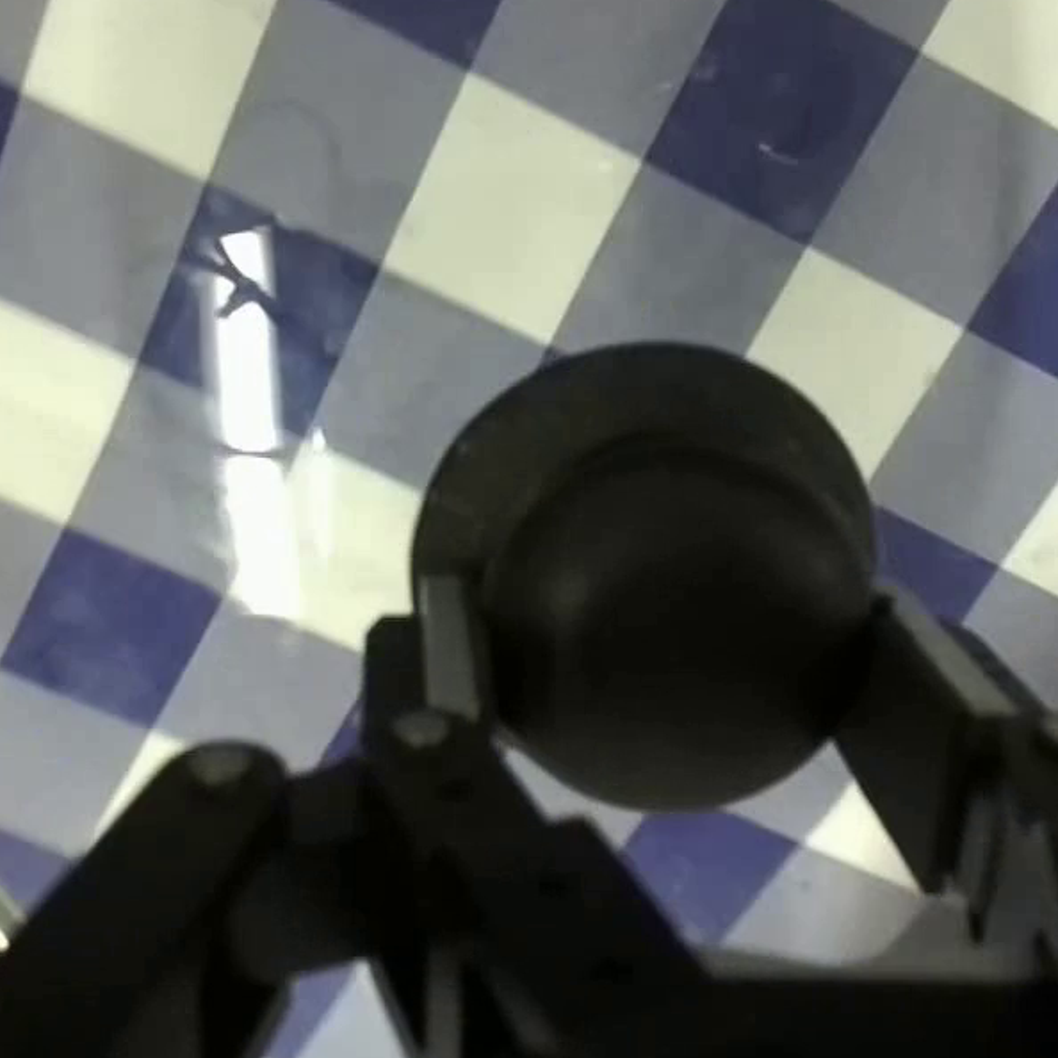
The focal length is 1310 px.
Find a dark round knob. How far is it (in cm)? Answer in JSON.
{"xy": [683, 640], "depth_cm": 14.7}
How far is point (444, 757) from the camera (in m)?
0.12
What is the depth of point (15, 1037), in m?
0.09
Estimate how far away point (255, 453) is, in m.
0.30
